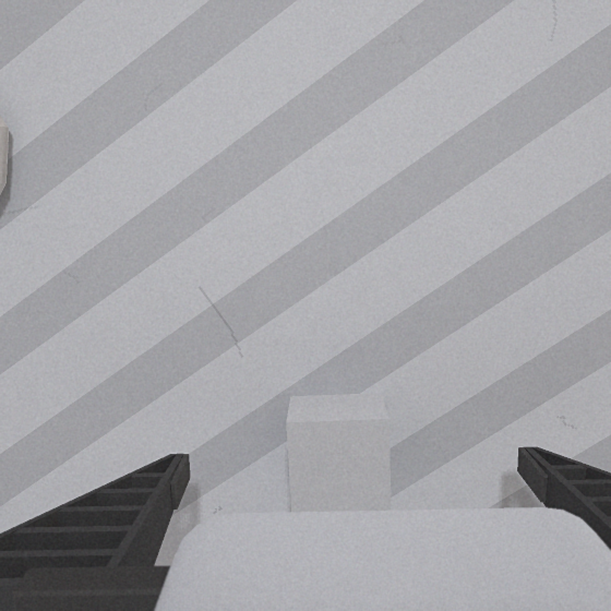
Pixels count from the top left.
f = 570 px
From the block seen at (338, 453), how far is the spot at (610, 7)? It's about 12.0 cm.
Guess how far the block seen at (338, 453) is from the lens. Depth: 13.3 cm.
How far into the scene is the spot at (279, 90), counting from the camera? Close to 13.6 cm.
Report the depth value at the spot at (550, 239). Around 14.0 cm.
